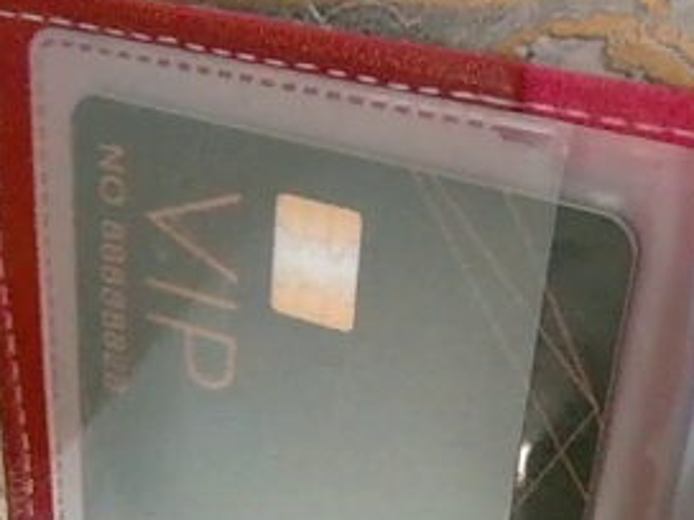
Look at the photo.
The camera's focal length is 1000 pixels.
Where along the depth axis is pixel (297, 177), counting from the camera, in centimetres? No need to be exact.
10 centimetres
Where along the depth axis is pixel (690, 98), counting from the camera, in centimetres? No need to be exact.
7 centimetres
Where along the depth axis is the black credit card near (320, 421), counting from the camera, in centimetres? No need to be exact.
10 centimetres
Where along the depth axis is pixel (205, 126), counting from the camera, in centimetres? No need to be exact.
10 centimetres
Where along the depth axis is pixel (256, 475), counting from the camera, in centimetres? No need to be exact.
11 centimetres
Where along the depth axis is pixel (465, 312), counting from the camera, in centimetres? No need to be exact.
9 centimetres
